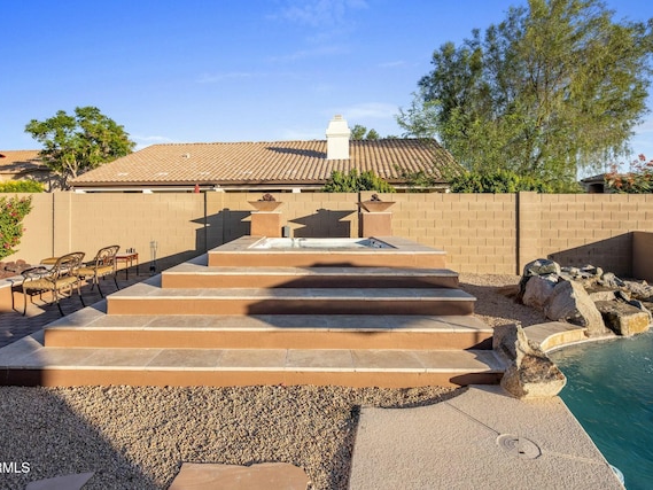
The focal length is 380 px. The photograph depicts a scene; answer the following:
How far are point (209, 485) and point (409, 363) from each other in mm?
2088

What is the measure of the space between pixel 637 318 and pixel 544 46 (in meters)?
13.1

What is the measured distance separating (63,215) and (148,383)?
830cm

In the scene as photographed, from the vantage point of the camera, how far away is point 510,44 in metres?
16.1

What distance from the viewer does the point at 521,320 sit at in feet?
19.5

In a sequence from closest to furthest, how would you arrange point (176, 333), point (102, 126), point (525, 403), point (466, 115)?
1. point (525, 403)
2. point (176, 333)
3. point (466, 115)
4. point (102, 126)

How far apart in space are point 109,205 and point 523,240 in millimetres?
10545

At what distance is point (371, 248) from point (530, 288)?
288 centimetres

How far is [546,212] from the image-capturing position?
31.6ft

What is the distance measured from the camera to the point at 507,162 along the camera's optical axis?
15.7 meters

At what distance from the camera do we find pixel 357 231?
9907mm

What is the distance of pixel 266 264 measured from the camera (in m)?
5.89

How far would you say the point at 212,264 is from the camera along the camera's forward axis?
227 inches

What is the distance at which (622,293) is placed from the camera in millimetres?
6603

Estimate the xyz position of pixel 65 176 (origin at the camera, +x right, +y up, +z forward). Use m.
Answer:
(-16.66, 4.39, 23.68)

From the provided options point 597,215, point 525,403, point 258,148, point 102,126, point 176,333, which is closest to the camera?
point 525,403

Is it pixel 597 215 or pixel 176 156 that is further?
pixel 176 156

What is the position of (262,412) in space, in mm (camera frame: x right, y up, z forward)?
(-515, -1334, 3002)

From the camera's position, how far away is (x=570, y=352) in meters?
4.91

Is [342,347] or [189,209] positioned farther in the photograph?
[189,209]

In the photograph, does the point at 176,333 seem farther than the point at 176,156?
No

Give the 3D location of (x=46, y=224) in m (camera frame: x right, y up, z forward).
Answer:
(-7.29, 0.54, 9.62)

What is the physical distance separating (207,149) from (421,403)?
18.4 meters
